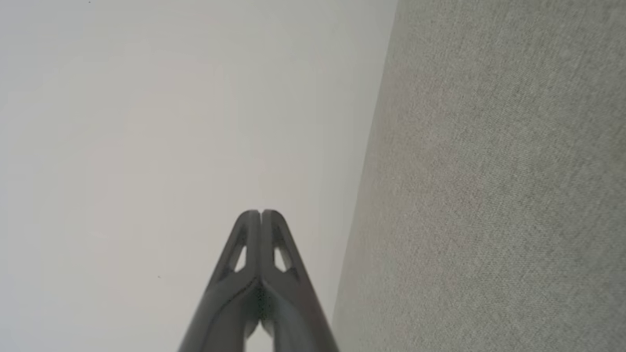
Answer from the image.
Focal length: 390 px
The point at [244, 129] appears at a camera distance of 535 mm.
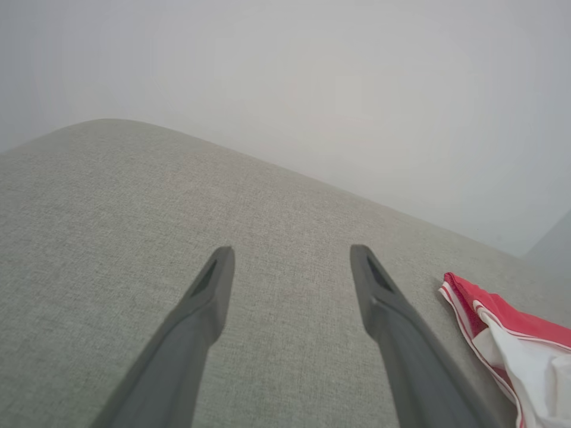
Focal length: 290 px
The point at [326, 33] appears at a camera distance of 517 mm.
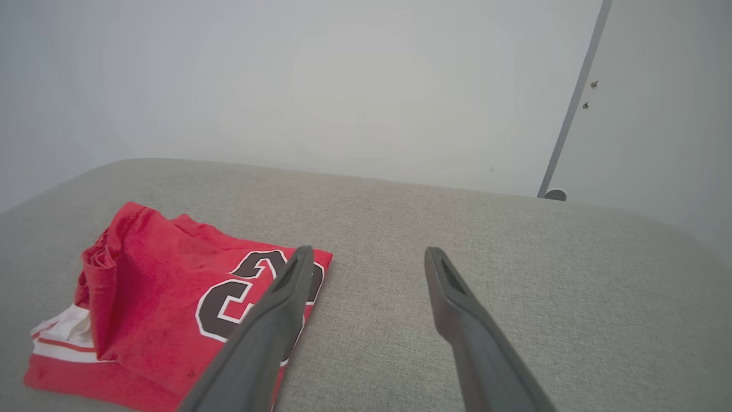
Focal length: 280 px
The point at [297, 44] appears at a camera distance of 566 mm.
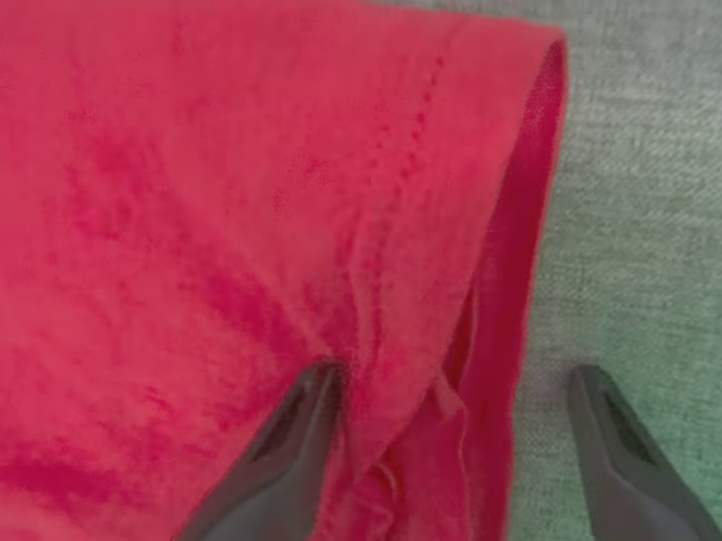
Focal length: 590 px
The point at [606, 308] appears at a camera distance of 87 mm.
